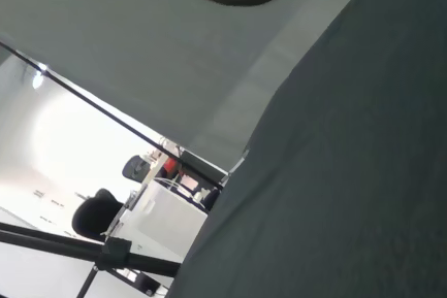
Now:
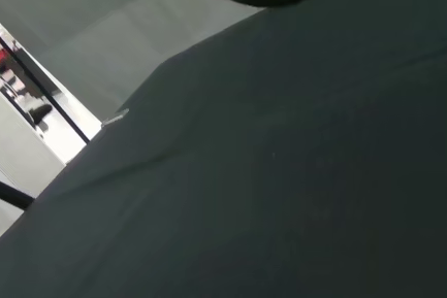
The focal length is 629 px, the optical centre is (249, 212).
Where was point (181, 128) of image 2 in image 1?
[286, 141]
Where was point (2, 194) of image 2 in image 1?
[155, 268]
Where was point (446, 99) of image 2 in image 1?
out of view
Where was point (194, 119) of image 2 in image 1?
[297, 127]
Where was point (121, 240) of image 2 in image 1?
[240, 268]
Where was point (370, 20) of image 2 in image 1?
out of view
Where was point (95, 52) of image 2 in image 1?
[221, 116]
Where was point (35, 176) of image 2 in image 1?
hidden
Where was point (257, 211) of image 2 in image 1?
[355, 181]
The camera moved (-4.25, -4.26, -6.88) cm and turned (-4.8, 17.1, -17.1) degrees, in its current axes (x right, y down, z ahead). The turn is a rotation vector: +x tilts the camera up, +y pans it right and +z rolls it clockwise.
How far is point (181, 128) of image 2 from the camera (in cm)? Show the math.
Match in image 1: (286, 141)
Lens distortion: small
Without the rotation = (286, 141) rotated by (4.8, -17.1, 17.1) degrees = (126, 71)
Parallax in y = 71 - 128 = -57 px
Pixels from centre = 71 - 212 = -141 px
Depth = (focal length × move down - pixels from centre × move ahead) / parallax = (629 × (-4.26) - (-141) × (-6.88)) / (-57) = (-2679.54 - 970.08) / (-57) = -3649.62 / (-57) = 64.0 cm
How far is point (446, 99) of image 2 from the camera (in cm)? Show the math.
Match in image 1: out of view, so can't triangulate
Estimated depth ≈ 38.4 cm
